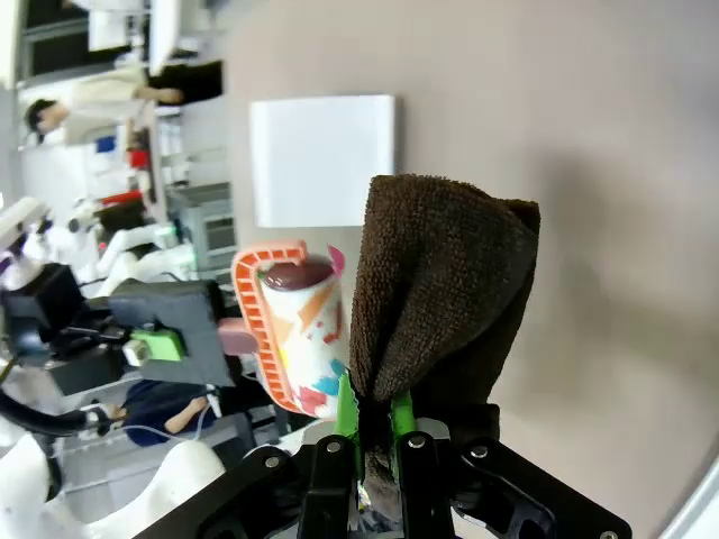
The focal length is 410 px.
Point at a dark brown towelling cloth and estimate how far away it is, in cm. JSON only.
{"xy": [447, 255], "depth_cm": 11.9}
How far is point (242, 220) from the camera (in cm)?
70.0
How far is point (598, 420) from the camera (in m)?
0.206
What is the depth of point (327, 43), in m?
0.359
